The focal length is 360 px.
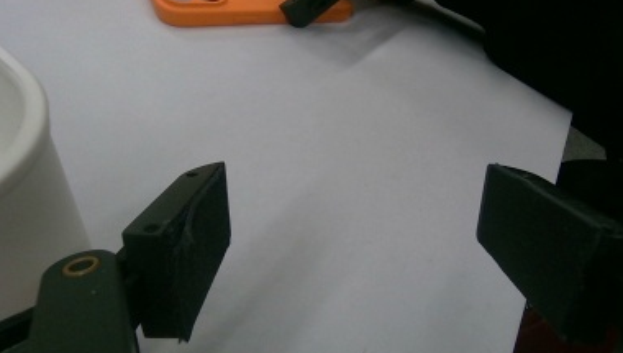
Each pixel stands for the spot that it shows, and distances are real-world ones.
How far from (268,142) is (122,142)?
0.072 meters

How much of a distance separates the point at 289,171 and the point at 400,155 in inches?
2.89

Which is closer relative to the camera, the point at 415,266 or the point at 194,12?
the point at 415,266

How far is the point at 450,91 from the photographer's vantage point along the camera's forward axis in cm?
27.5

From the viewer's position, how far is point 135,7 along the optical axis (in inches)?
9.46

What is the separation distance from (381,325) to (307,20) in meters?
0.212

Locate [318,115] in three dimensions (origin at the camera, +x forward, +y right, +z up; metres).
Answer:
(0.220, 0.005, 0.037)

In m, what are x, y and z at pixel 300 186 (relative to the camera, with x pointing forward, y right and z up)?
(0.183, -0.005, -0.005)

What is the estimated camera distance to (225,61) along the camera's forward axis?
229 millimetres

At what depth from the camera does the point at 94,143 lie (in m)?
0.168

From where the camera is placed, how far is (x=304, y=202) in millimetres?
177

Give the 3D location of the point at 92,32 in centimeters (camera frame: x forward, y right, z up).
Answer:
(21.4, -13.2, 8.7)

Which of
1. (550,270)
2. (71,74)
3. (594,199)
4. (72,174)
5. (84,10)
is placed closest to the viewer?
(550,270)

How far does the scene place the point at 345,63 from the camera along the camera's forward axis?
0.860ft

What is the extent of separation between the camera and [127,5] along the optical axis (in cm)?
24.0

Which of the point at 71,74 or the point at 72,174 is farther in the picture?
the point at 71,74

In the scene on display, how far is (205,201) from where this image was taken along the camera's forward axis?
8.3 centimetres

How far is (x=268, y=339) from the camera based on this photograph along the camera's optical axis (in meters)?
0.135

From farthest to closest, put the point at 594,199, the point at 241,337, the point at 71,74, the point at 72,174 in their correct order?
1. the point at 594,199
2. the point at 71,74
3. the point at 72,174
4. the point at 241,337

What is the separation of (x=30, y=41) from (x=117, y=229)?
0.133 m

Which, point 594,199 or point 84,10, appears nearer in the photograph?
point 84,10

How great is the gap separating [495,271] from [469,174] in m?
0.064

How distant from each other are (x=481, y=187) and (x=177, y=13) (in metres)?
0.222
